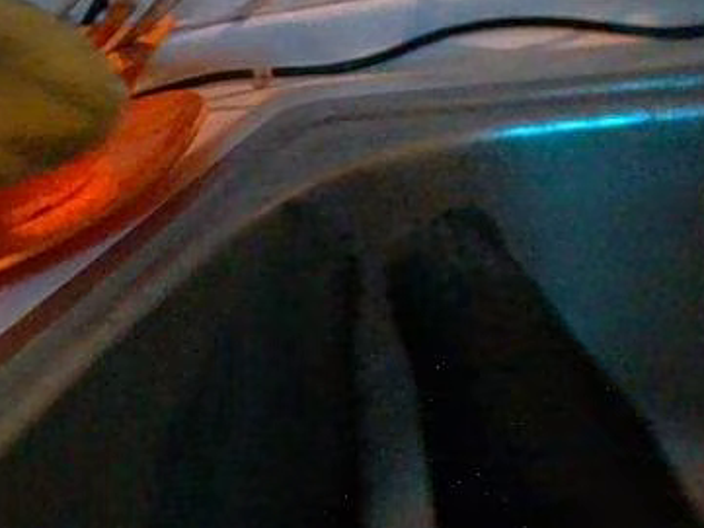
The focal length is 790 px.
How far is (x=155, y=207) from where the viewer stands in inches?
12.46

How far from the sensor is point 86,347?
0.239m

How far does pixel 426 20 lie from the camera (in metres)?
0.405

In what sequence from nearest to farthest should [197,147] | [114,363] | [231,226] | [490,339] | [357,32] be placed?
[490,339]
[114,363]
[231,226]
[197,147]
[357,32]

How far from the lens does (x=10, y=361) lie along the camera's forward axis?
0.769 ft

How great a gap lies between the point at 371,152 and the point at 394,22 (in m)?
0.118

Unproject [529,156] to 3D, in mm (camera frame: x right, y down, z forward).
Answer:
(73, -44, 321)

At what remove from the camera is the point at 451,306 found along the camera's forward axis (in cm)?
8.1

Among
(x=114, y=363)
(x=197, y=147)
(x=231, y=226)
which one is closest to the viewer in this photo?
(x=114, y=363)

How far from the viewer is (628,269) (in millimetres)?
325

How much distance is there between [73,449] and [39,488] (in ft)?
0.047

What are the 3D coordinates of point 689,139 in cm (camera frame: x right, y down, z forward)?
(12.8, -4.7, 29.7)

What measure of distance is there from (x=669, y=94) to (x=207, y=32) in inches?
10.68

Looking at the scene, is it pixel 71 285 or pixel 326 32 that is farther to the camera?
pixel 326 32

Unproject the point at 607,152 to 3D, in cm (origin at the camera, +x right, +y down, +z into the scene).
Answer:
(10.1, -4.4, 31.0)

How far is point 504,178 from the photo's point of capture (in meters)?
0.326

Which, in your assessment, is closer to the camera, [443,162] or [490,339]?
[490,339]

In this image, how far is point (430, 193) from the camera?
331 millimetres

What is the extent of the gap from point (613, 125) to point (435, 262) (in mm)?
243

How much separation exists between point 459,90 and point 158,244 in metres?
0.154

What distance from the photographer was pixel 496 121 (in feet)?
1.072

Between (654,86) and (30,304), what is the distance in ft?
0.817
